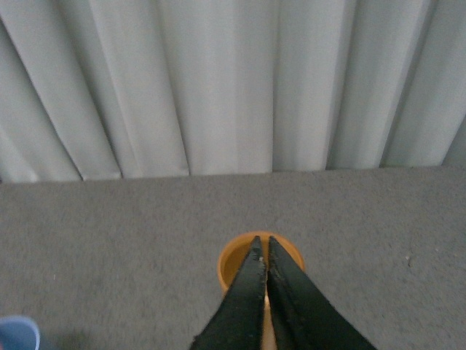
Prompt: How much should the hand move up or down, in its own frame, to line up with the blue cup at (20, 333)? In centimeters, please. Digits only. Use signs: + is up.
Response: -18.7

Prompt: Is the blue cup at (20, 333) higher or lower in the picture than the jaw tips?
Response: lower

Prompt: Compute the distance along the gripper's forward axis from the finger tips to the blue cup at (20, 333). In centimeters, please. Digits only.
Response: 8.2

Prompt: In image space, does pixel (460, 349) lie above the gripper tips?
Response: no

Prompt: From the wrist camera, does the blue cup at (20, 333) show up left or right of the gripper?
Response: left

